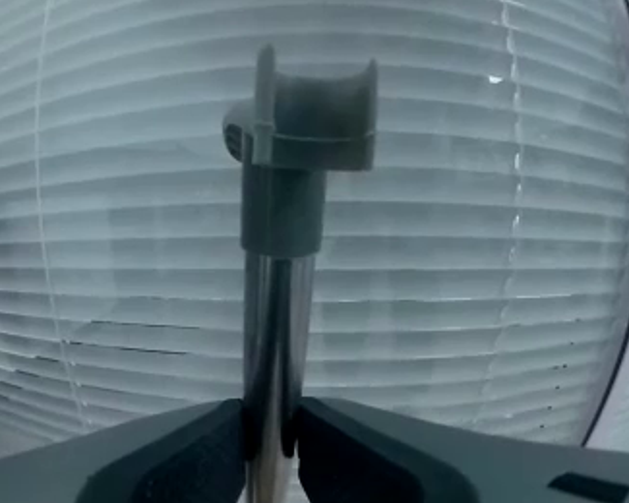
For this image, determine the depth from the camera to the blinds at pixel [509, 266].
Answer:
Somewhere near 20.0 centimeters.
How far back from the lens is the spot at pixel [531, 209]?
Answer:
Approximately 19.4 centimeters.
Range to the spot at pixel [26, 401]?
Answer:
It's 19.8 centimeters away.
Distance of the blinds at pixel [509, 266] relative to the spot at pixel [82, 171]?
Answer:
I get 31.5 centimeters.
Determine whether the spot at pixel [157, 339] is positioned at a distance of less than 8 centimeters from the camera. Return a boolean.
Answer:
False
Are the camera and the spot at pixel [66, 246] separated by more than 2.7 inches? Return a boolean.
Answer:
True
